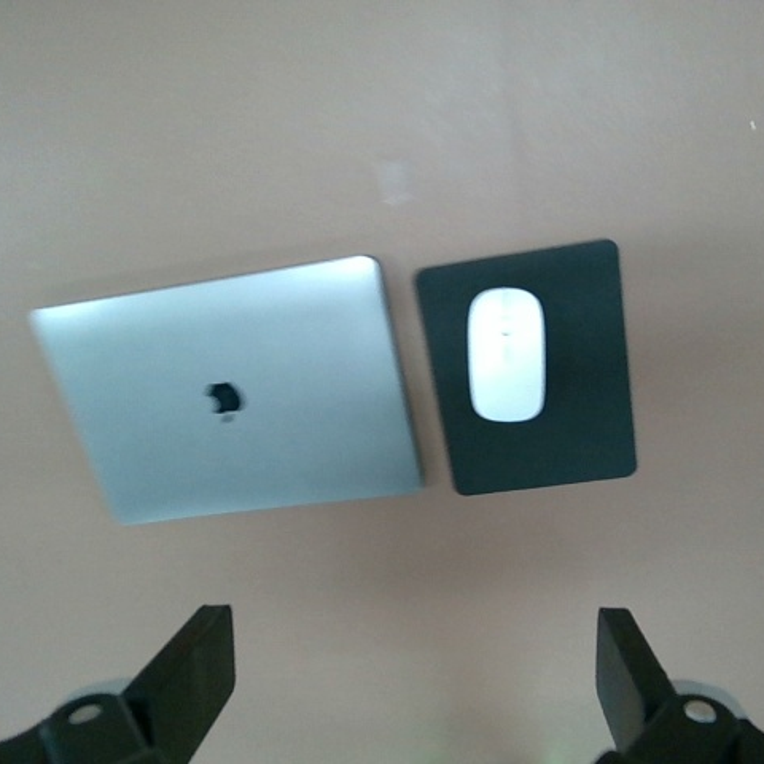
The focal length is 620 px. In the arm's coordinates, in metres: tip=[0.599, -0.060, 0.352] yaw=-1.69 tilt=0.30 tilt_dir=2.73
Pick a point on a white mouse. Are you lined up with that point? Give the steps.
White mouse: at (505, 314)
Going straight down, the gripper lands at: (480, 306)
Offset right in the picture ≈ 0.020 m
Offset up in the picture ≈ -0.006 m
Picture right, in the arm's axes = (cos(yaw), sin(yaw)) = (cos(-1.69), sin(-1.69)) = (-0.119, -0.993)
Picture up, in the arm's axes = (-sin(yaw), cos(yaw)) = (0.993, -0.119)
Move = offset right * picture right + offset up * picture up = 0.020 * (-0.119, -0.993) + (-0.006) * (0.993, -0.119) = (-0.008, -0.019) m
Target = tip + move = (0.599, -0.060) + (-0.008, -0.019) = (0.591, -0.079) m
Distance to move = sqrt((-0.008)^2 + (-0.019)^2) = 0.021 m
Lined up (within 0.02 m)? 0.021 >= 0.02, so no
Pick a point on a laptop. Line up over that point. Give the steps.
Laptop: at (236, 393)
Going straight down, the gripper lands at: (480, 306)
Offset right in the picture ≈ -0.210 m
Offset up in the picture ≈ -0.074 m
Picture right, in the arm's axes = (cos(yaw), sin(yaw)) = (cos(-1.69), sin(-1.69)) = (-0.119, -0.993)
Picture up, in the arm's axes = (-sin(yaw), cos(yaw)) = (0.993, -0.119)
Move = offset right * picture right + offset up * picture up = -0.210 * (-0.119, -0.993) + (-0.074) * (0.993, -0.119) = (-0.048, 0.217) m
Target = tip + move = (0.599, -0.060) + (-0.048, 0.217) = (0.551, 0.157) m
Distance to move = sqrt((-0.048)^2 + 0.217^2) = 0.222 m
Lined up already (within 0.02 m)? 0.222 >= 0.02, so no
